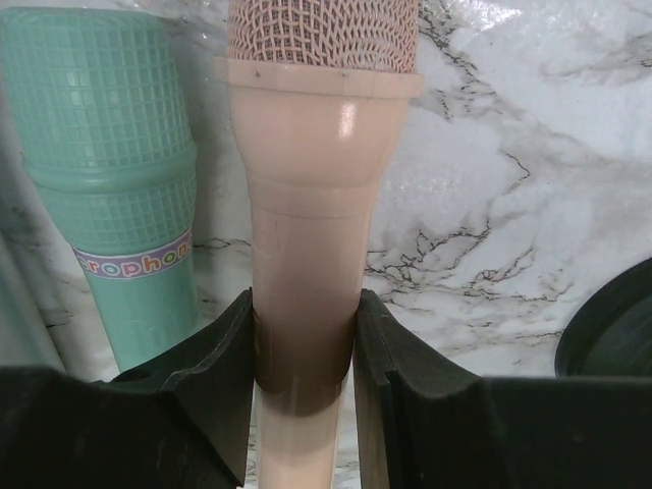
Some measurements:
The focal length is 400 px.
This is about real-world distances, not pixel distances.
- How far is the point at (x=296, y=22) located from the point at (x=413, y=178)?
- 83 millimetres
- Depth reading at the point at (x=413, y=178)?
- 153 millimetres
- Which one is more distant from the lens: the point at (x=99, y=46) or the point at (x=477, y=219)?
- the point at (x=477, y=219)
- Estimate how far from the lens the point at (x=223, y=195) is.
- 151 millimetres
- How far from the camera would you say the point at (x=465, y=186) is?
- 157 millimetres
- Is the camera closer to the point at (x=296, y=22) than to the point at (x=449, y=238)? Return a boolean.
- true
